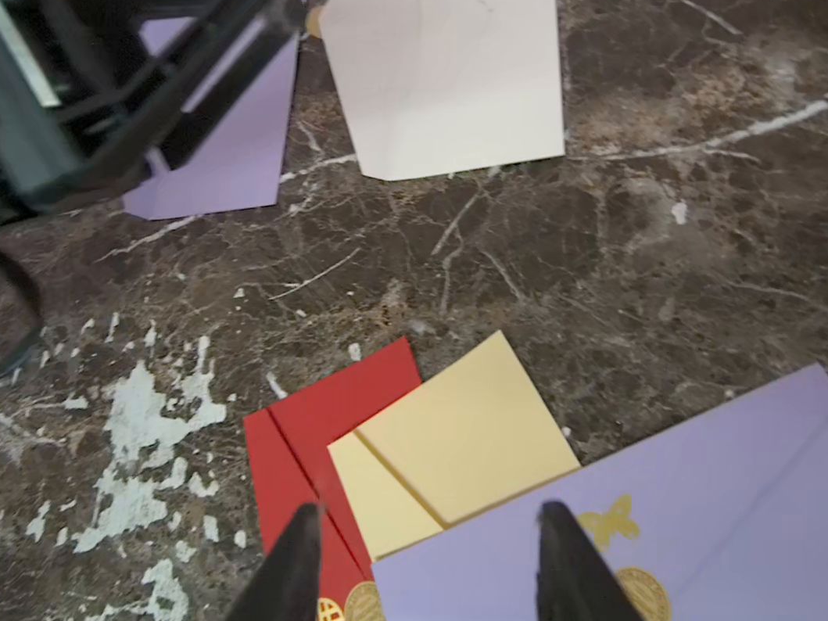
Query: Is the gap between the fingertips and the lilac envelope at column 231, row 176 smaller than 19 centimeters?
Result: No.
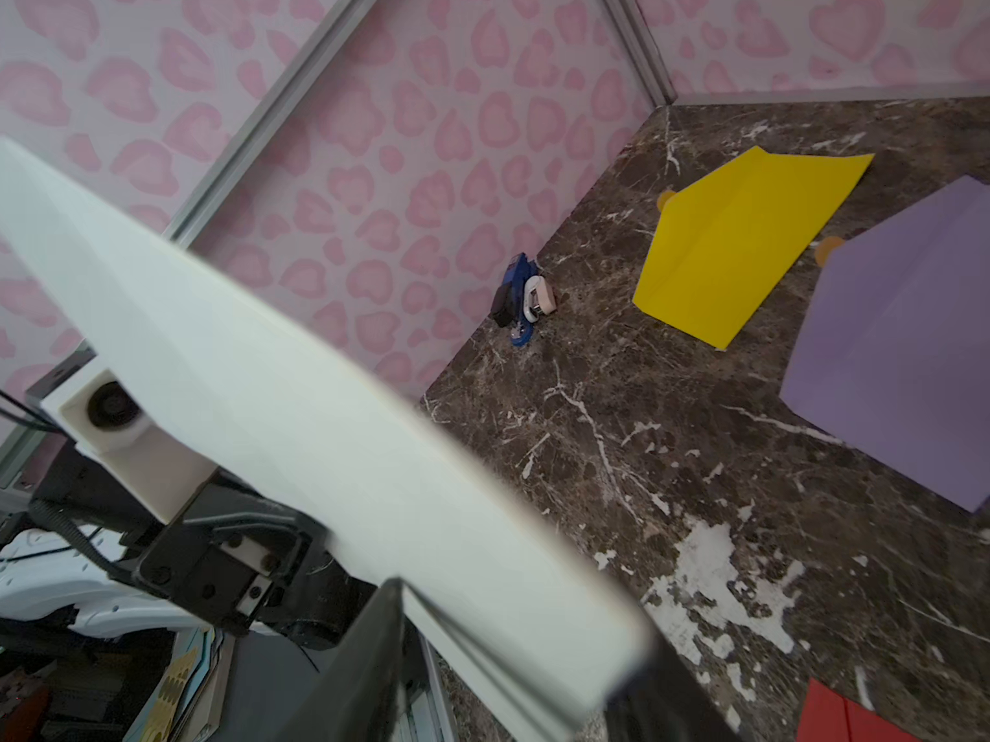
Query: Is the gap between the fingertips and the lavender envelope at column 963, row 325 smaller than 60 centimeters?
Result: Yes.
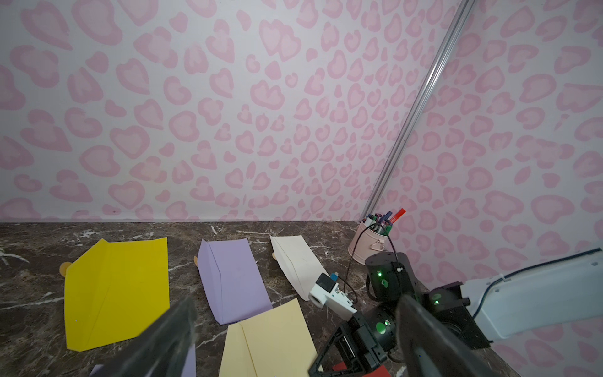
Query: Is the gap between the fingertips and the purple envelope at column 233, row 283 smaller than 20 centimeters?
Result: No.
